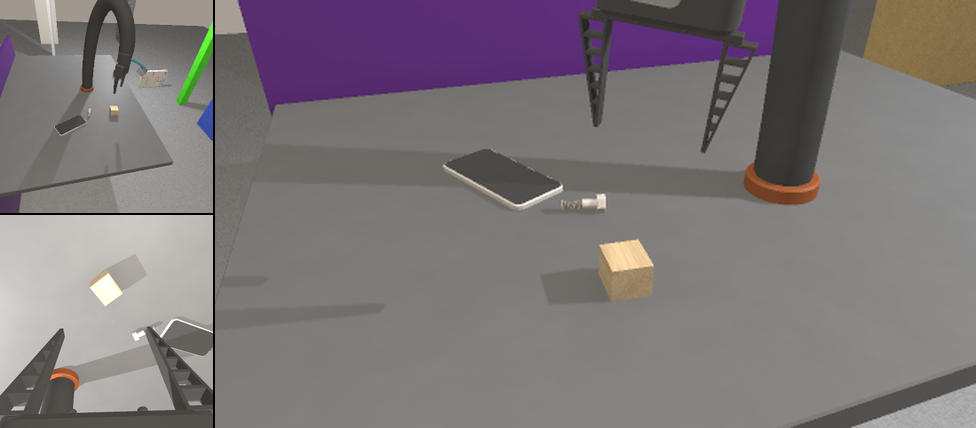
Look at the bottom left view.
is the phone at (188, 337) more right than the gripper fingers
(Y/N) Y.
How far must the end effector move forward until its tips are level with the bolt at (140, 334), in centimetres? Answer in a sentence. Measured along the approach axis, the fingertips are short of the bolt at (140, 334) by 14.8 cm.
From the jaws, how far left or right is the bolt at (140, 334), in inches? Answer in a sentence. The left/right displacement of the bolt at (140, 334) relative to the tool tip is 3.2 in right.
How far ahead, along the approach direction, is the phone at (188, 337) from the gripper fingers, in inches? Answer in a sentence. Counting only the direction the gripper points, the phone at (188, 337) is ahead of the jaw tips by 6.5 in.
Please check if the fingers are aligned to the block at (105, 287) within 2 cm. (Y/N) Y.
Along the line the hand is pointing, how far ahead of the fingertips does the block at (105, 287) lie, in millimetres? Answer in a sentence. Along where the gripper points, the separation between its tips and the block at (105, 287) is 119 mm.
